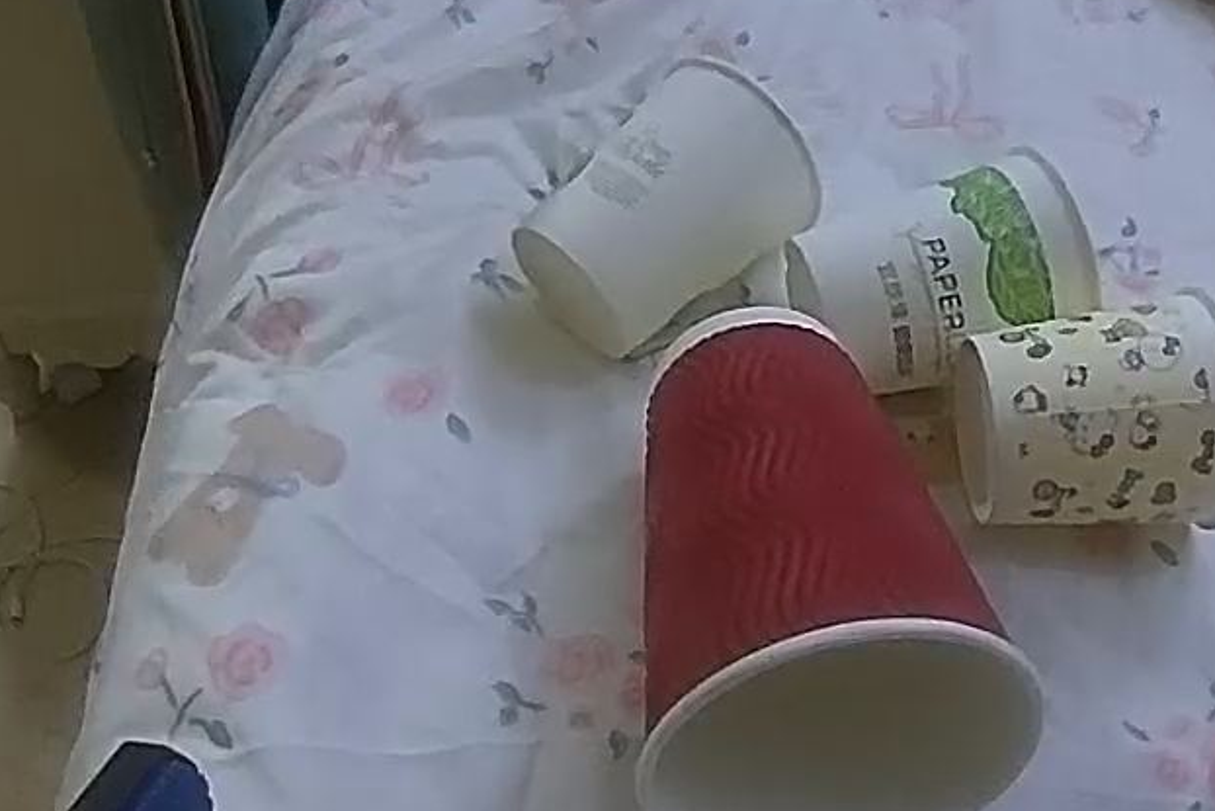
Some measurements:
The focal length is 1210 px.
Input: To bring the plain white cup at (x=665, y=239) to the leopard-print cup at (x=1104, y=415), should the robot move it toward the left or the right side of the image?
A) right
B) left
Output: A) right
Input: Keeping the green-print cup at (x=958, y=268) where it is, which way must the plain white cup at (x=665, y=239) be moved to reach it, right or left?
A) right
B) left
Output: A) right
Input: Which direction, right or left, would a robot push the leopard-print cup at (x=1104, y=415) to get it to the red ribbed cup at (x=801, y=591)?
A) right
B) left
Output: B) left
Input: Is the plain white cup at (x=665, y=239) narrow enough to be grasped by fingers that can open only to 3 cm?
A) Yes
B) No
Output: B) No
